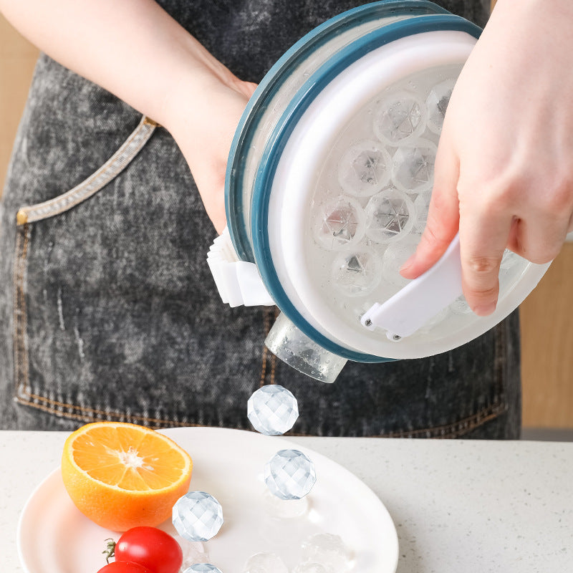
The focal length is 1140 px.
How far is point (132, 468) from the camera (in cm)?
70.6
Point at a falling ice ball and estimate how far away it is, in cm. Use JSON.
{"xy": [272, 410], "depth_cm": 74.7}
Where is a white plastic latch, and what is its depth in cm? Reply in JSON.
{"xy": [419, 298], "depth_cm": 59.6}
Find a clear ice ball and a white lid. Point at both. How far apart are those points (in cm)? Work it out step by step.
Clear ice ball: pixel (364, 168), depth ≈ 58.4 cm
White lid: pixel (374, 197), depth ≈ 59.2 cm
Offset across the image ≈ 1.5 cm
Depth offset = 59.2 − 58.4 = 0.8 cm
Distance = √(offset across the image² + depth offset²) = √(1.5² + 0.8²) = 1.7 cm
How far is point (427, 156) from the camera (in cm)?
59.6
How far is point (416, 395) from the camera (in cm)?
95.2
